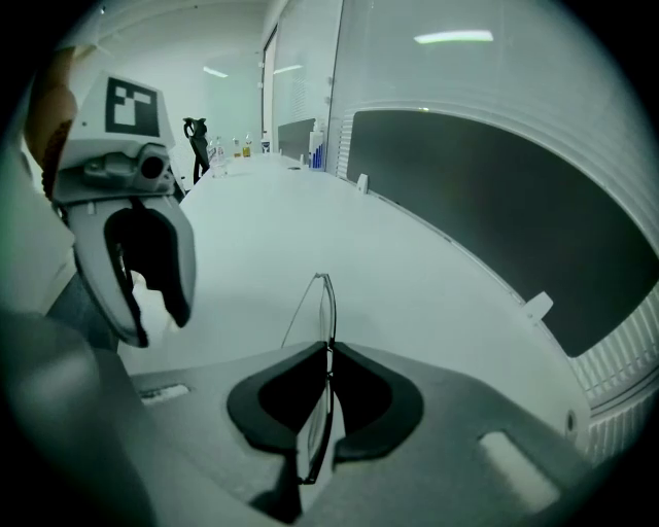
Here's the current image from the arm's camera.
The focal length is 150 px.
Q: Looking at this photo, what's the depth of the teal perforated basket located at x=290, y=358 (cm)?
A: Not in this picture.
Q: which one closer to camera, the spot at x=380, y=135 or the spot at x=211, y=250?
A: The spot at x=211, y=250.
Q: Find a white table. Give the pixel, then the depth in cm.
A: x=413, y=268, 22.3 cm
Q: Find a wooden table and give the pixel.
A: Not in view.
